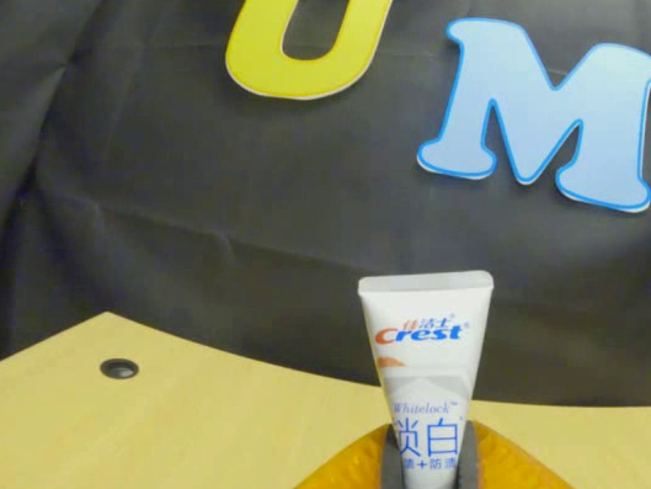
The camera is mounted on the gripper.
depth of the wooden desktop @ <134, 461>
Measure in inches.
About 12.4 inches from the camera.
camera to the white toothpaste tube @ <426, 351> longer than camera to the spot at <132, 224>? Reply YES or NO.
NO.
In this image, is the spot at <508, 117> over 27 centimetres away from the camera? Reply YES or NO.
YES.
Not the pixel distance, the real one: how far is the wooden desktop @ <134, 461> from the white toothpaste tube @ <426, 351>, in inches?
15.6 inches or so.
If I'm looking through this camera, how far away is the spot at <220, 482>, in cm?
It's roughly 31.9 centimetres from the lens.
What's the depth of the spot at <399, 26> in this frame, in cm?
Somewhere near 52.2 centimetres.
